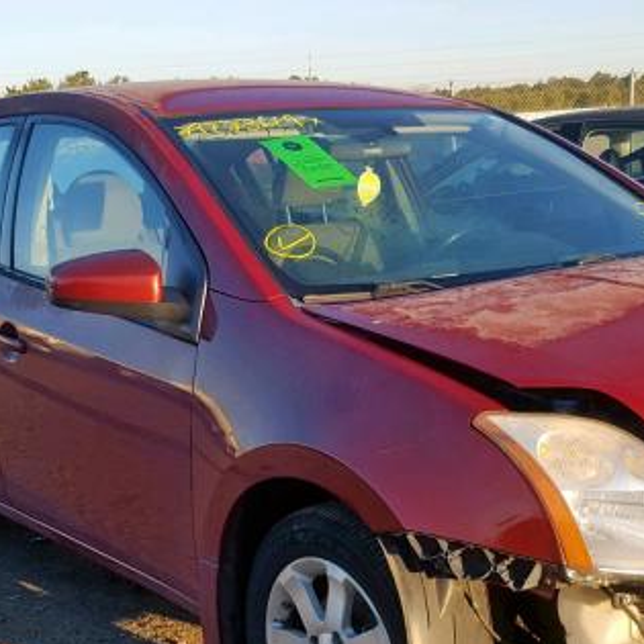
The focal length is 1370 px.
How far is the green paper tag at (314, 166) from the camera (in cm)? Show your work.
Endpoints: (261, 143), (355, 181)
Actual size ≈ 30.8 cm
Apparent size = √((355 − 261)² + (181 − 143)²) = 101 px
Depth = focal length × actual size ÷ apparent size = 1370 × 30.8 ÷ 101 = 417.8 cm
